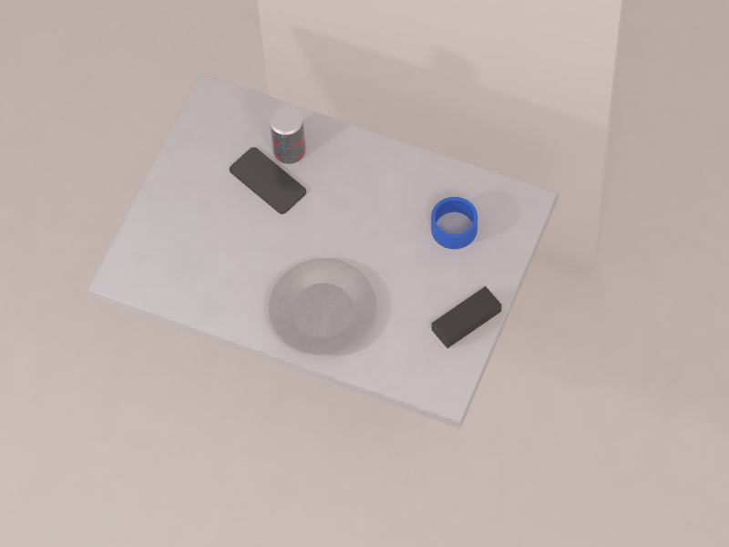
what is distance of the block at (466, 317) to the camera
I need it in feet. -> 15.5 ft
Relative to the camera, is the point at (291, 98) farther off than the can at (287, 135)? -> yes
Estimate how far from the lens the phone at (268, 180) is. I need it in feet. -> 16.1 ft
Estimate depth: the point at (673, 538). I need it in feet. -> 17.9 ft
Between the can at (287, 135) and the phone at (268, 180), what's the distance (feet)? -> 0.4 ft
